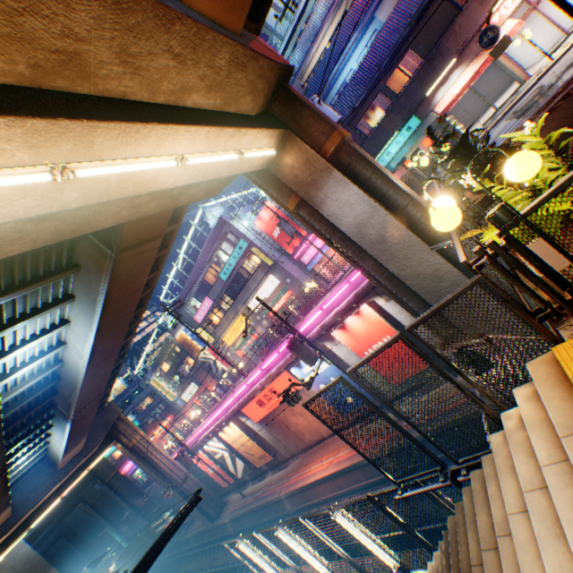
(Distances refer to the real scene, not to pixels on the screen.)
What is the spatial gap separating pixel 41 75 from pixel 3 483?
21007 mm

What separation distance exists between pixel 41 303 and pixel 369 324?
13.5 meters

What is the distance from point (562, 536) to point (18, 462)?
27038 mm

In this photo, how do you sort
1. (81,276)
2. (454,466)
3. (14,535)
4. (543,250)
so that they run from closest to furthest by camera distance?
1. (543,250)
2. (454,466)
3. (81,276)
4. (14,535)

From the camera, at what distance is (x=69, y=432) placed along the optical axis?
18797mm

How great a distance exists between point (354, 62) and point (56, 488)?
40900mm

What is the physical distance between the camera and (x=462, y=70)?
17.4 m

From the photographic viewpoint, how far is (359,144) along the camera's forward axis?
2036 centimetres

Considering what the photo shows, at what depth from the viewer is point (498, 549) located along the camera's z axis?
11.1ft

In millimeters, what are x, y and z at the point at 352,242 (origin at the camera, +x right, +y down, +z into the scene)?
(2534, -1706, 11031)

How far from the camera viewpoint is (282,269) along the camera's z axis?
93.5 ft

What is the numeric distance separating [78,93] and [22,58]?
77 centimetres

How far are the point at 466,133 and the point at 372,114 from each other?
1736 centimetres

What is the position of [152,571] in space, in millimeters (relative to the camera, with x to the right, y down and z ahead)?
(-17680, 37666, 37844)

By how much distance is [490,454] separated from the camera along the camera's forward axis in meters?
4.05

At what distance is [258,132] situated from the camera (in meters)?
8.08

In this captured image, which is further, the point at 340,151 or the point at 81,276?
the point at 81,276

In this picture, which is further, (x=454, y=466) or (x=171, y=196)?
(x=171, y=196)

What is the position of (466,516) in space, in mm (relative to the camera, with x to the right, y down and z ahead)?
(2626, 3360, 4191)

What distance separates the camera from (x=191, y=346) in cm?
4347

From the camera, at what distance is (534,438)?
9.66 ft

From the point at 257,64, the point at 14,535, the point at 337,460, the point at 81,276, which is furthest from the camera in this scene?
the point at 14,535
